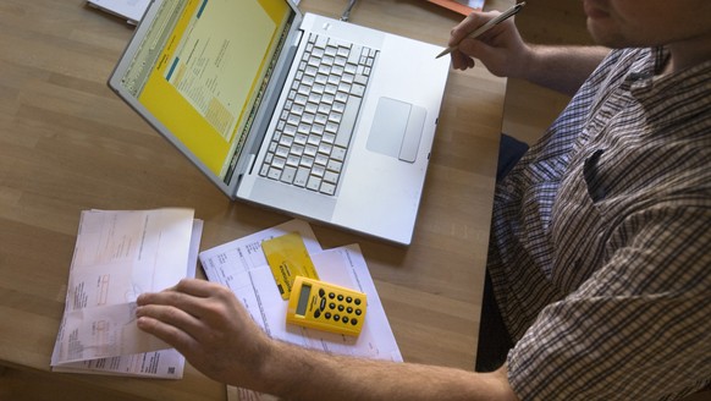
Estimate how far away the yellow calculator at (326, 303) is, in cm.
84.0
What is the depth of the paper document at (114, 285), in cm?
84.8
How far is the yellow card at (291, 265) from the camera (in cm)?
89.1
